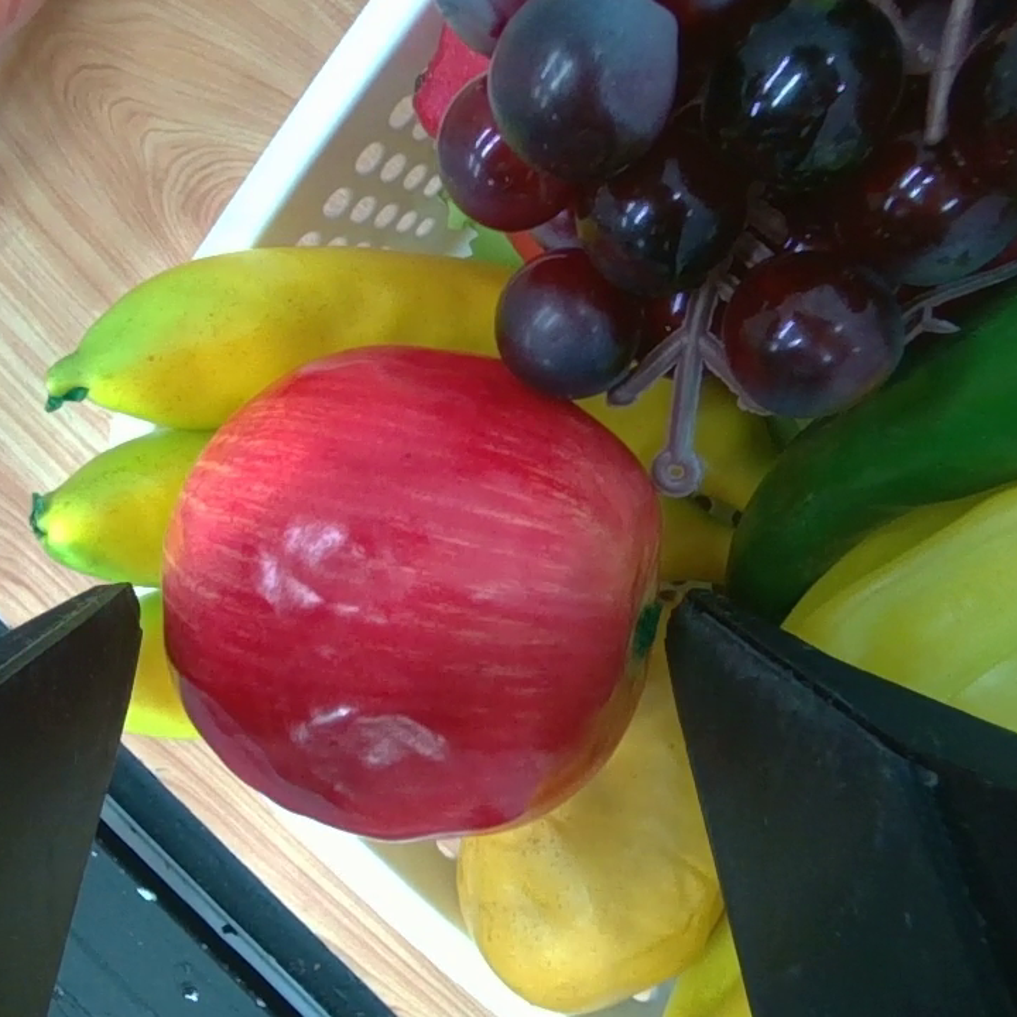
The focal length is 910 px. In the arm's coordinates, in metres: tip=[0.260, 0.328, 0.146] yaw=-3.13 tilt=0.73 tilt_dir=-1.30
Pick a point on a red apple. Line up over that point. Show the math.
Red apple: at (407, 584)
Going straight down, the gripper lands at: (395, 609)
Error right in the picture: about 0.008 m
Error up in the picture: about 0.013 m
Picture right, in the arm's axes = (cos(yaw), sin(yaw)) = (cos(-3.13), sin(-3.13)) = (-1.000, -0.012)
Picture up, in the arm's axes = (-sin(yaw), cos(yaw)) = (0.012, -1.000)
Move = error right * picture right + error up * picture up = 0.008 * (-1.000, -0.012) + 0.013 * (0.012, -1.000) = (-0.008, -0.013) m
Goal = tip + move = (0.260, 0.328) + (-0.008, -0.013) = (0.252, 0.315) m
Length of the move = sqrt((-0.008)^2 + (-0.013)^2) = 0.015 m
Lined up before the move (within 0.02 m)? 0.015 < 0.02, so yes
